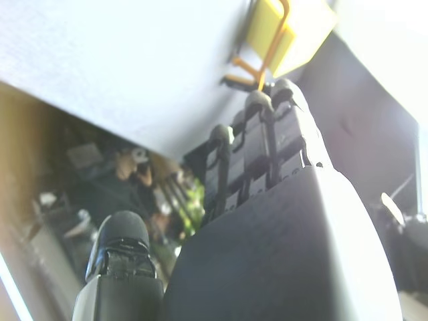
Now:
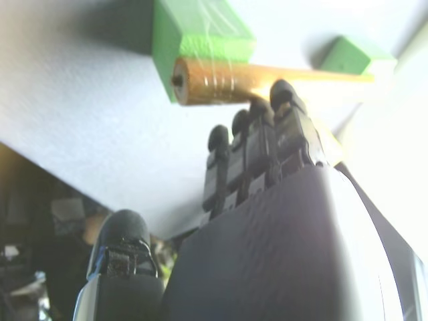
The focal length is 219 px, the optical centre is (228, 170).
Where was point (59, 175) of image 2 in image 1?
[37, 94]
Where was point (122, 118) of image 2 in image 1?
[67, 10]
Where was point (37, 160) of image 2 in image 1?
[6, 78]
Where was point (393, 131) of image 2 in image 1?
out of view
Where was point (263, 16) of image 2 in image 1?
out of view
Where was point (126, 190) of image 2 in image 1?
[112, 106]
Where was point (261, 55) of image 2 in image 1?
out of view
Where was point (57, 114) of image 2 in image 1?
out of view
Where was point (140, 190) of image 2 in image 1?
[126, 105]
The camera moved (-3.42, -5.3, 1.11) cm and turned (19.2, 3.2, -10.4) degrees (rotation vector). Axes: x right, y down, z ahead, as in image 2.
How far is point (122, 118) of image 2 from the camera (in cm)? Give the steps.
Same point in image 1: (67, 10)
Lens distortion: too large to triangulate
Depth by eye ≈ 24.1 cm
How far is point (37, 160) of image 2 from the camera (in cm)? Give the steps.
Same point in image 1: (6, 78)
Lens distortion: too large to triangulate
Depth by eye ≈ 23.8 cm
